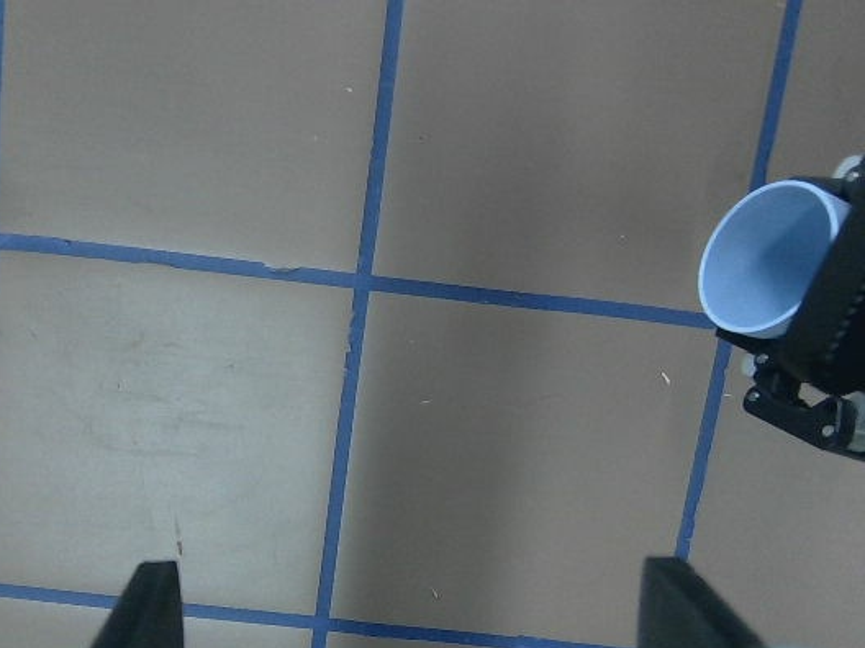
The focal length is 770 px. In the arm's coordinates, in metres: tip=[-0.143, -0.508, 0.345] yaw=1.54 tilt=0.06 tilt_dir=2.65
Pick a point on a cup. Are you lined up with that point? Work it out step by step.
Cup: pixel (769, 246)
Going straight down, the gripper lands at: (370, 369)
Offset right in the image: about 0.190 m
Offset up in the image: about 0.072 m
Image right, in the arm's axes = (cos(yaw), sin(yaw)) = (cos(1.54), sin(1.54)) = (0.031, 1.000)
Image up, in the arm's axes = (-sin(yaw), cos(yaw)) = (-1.000, 0.031)
Move = offset right * image right + offset up * image up = 0.190 * (0.031, 1.000) + 0.072 * (-1.000, 0.031) = (-0.066, 0.192) m
New position = tip + move = (-0.143, -0.508) + (-0.066, 0.192) = (-0.209, -0.316) m
Distance to move = sqrt((-0.066)^2 + 0.192^2) = 0.203 m
Lined up (within 0.02 m)? 0.203 >= 0.02, so no
